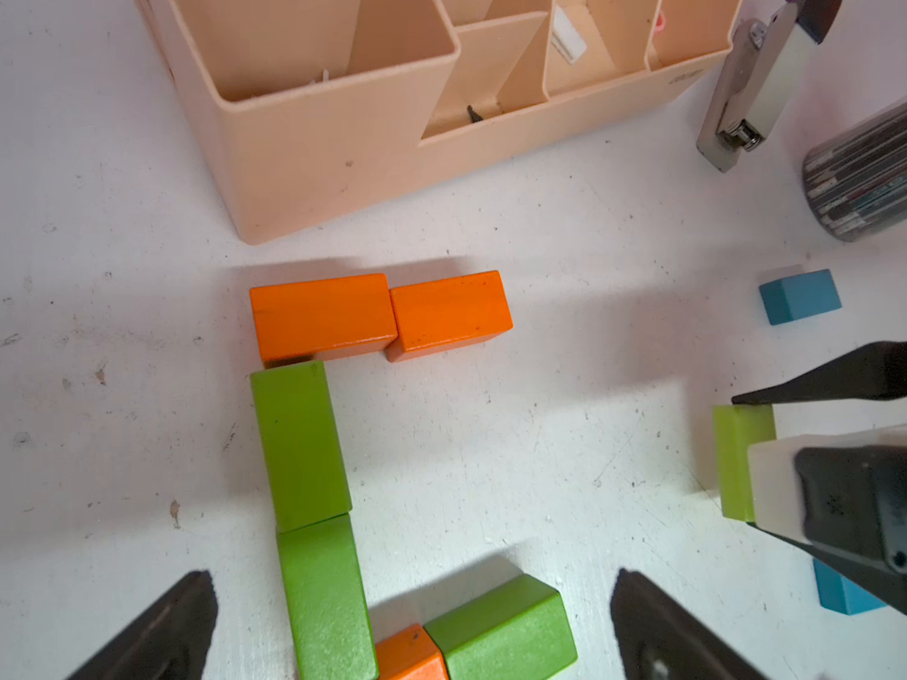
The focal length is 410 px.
* **the orange wooden block at <450, 313> distance from fingertips:** 120 mm.
* **the beige organizer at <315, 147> separation from fingertips:** 136 mm.
* **finger alignment to the green block at <503, 639>:** 40 mm right and 88 mm down.
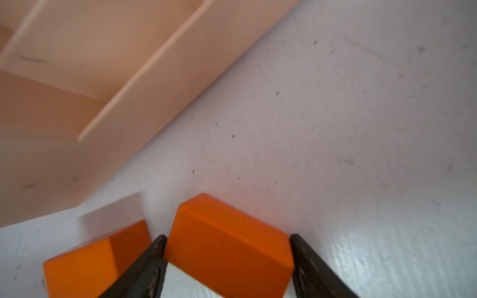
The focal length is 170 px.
* **the skewed orange block at <234, 252> distance from fingertips:** 17 mm.
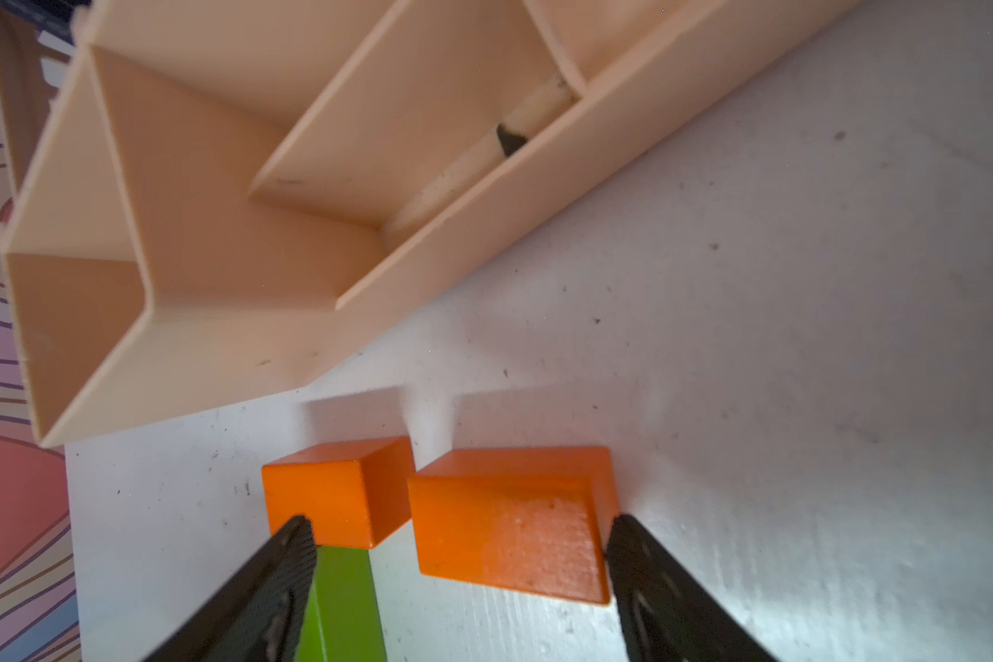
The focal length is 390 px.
* **the skewed orange block at <512, 512> distance from fingertips:** 20 mm.
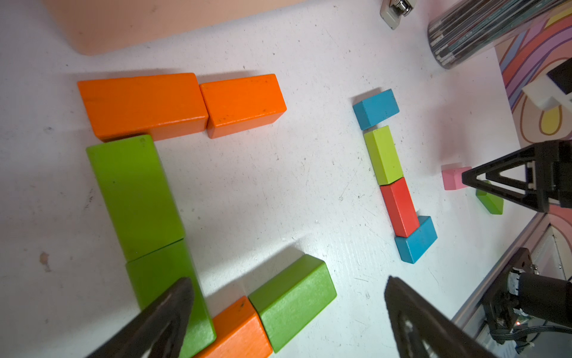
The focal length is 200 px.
* **the blue block at <376, 108> distance from fingertips:** 204 mm.
